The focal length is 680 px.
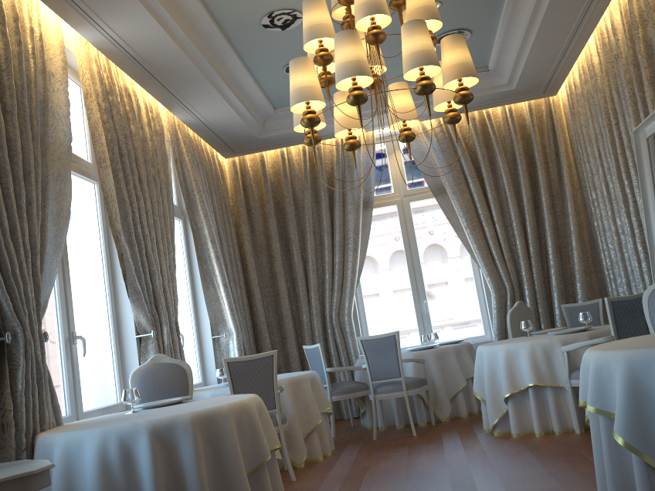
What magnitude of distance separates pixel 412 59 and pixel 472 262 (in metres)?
6.02

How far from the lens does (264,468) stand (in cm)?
431

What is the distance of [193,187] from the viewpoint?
8.59 metres

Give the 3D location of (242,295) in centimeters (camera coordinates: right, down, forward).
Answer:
(-121, 71, 981)

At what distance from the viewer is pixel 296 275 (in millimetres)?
9972

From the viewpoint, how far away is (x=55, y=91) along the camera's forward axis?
565 centimetres

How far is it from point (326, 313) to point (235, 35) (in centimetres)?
432

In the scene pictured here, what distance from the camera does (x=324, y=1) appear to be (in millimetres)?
4987

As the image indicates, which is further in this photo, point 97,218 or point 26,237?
point 97,218

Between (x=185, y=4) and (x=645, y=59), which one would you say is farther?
(x=645, y=59)

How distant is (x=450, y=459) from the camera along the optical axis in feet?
18.6

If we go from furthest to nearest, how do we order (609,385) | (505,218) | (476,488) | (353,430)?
(505,218)
(353,430)
(476,488)
(609,385)

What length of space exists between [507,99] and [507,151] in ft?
2.58

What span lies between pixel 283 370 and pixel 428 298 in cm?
715

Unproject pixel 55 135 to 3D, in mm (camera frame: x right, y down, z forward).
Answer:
(-2195, -888, 5509)

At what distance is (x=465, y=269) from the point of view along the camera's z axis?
16488 millimetres

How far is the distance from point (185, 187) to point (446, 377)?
397cm

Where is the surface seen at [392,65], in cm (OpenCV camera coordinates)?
(81, -223, 842)

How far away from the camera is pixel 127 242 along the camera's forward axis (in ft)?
21.2

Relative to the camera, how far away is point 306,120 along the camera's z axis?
482 centimetres

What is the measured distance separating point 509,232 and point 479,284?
0.89 metres

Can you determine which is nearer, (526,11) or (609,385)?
(609,385)

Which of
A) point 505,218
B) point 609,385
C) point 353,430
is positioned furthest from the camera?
point 505,218
